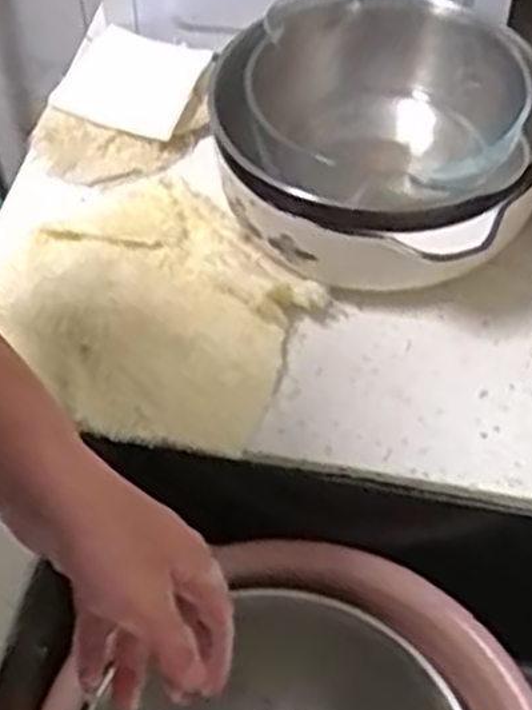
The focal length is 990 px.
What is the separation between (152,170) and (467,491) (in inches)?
13.52

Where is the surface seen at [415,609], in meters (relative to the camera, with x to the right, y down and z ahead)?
(0.094, 0.162, 0.646)

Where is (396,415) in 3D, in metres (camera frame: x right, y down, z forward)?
(0.080, 0.037, 0.623)

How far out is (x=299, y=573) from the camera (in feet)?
2.17

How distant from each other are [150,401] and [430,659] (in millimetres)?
238

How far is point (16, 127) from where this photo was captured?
5.091 feet

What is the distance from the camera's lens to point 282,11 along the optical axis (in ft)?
2.31

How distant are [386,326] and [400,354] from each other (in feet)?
0.08

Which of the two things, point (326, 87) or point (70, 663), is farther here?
point (326, 87)

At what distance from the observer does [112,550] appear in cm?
40.9

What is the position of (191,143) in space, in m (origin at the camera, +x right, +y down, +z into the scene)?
(-0.059, -0.166, 0.770)

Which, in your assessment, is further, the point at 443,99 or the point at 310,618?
the point at 443,99

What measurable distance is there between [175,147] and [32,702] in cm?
42.5

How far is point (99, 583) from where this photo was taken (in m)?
0.41

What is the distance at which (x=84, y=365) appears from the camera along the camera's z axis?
0.63 metres

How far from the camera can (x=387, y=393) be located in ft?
2.08

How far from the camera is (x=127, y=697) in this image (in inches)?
19.23

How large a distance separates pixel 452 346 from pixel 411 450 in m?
0.09

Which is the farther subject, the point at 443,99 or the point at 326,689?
the point at 443,99

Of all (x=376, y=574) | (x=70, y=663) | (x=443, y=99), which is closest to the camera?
(x=70, y=663)

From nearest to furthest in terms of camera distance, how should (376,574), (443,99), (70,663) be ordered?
1. (70,663)
2. (376,574)
3. (443,99)

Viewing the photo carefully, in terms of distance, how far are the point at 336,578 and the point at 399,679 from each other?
77 mm

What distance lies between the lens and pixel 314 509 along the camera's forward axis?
677mm
